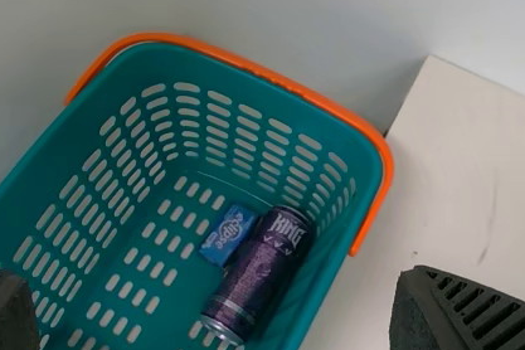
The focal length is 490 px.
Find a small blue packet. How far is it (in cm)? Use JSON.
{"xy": [236, 224], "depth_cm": 57.4}
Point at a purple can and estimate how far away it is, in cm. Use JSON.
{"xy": [268, 258], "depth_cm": 52.6}
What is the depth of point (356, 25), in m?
0.536
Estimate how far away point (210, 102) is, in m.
0.506
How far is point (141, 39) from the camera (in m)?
0.453
